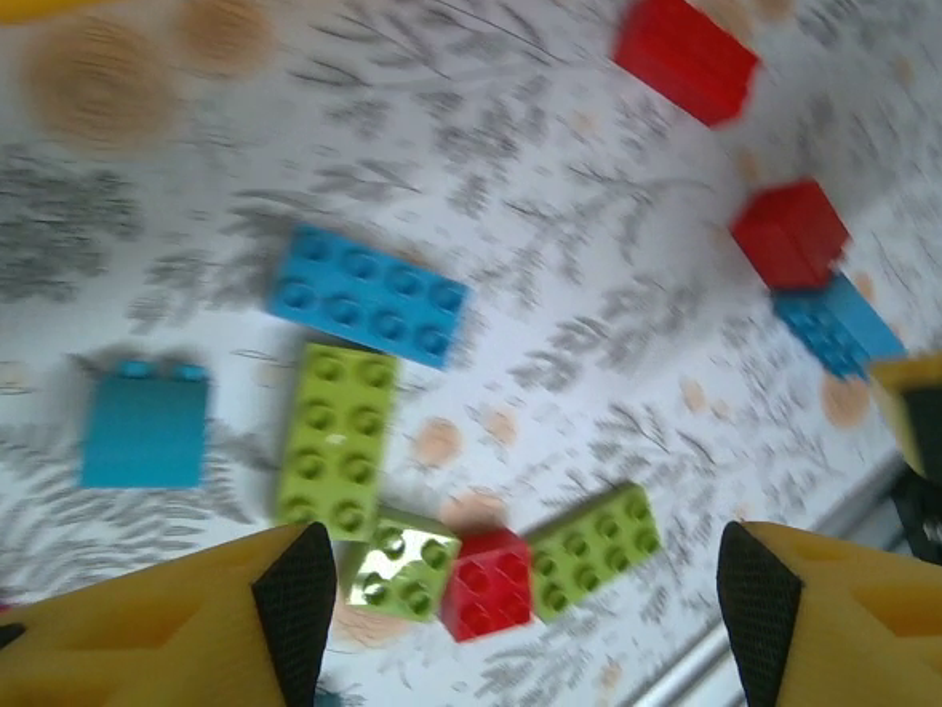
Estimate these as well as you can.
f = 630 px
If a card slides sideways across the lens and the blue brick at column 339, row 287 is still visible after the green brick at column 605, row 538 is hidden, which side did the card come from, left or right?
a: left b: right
b
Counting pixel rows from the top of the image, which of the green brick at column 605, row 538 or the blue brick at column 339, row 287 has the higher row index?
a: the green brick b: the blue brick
a
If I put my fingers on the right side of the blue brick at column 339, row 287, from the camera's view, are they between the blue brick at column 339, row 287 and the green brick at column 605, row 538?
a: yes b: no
a
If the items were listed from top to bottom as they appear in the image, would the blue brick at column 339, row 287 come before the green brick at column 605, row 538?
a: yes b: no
a
